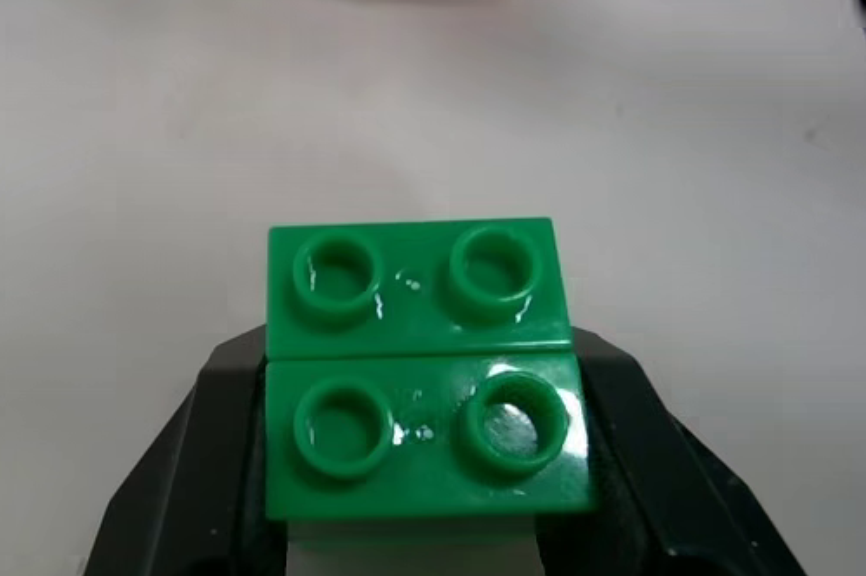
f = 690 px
### Can you estimate how long the green block at (420, 288) is?
Options: 10 mm | 18 mm | 34 mm
34 mm

### What depth would a depth sensor at the camera report for the green block at (420, 288)?
Options: 156 mm | 78 mm
78 mm

